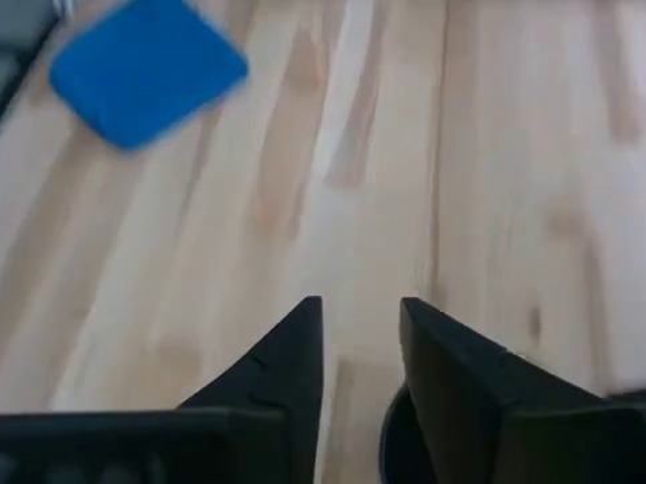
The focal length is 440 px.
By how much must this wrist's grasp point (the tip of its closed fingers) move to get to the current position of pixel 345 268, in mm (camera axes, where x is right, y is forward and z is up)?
(4, 208, 0)

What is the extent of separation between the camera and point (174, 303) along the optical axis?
310mm

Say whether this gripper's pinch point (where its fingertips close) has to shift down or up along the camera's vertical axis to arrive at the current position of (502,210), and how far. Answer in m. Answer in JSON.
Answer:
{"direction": "up", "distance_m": 0.043}

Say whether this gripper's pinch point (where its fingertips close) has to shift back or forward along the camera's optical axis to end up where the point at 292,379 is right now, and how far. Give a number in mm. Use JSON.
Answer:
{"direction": "back", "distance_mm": 44}

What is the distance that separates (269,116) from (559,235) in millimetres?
251

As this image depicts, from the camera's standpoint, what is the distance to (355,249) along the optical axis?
0.324m

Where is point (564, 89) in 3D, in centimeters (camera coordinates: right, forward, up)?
(21.4, 38.4, 13.6)

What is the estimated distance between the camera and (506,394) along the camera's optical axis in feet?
0.205

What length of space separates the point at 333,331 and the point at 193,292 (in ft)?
0.338

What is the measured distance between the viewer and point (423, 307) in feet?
0.328

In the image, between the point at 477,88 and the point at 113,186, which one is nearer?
the point at 113,186

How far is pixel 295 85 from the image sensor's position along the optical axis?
395mm

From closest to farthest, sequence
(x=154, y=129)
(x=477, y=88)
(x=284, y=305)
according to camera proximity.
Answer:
(x=284, y=305) < (x=154, y=129) < (x=477, y=88)

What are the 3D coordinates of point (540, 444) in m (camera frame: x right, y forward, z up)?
(0.026, 0.052, -0.024)

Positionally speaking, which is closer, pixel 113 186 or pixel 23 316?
pixel 23 316

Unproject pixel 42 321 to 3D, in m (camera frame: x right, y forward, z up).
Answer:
(-0.195, 0.307, -0.056)

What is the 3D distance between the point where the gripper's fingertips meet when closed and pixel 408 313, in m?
0.012

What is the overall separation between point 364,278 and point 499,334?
0.324 ft

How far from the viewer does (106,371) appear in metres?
0.291

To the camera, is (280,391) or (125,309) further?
(125,309)

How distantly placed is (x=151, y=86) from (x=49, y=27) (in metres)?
0.158

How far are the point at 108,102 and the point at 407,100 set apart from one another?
25.5cm

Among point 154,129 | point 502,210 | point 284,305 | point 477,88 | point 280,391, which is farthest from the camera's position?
point 477,88

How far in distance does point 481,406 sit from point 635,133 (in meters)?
0.396

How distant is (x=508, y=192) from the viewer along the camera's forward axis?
34.0 centimetres

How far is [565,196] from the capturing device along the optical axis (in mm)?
336

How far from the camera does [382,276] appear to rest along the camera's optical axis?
31.3 cm
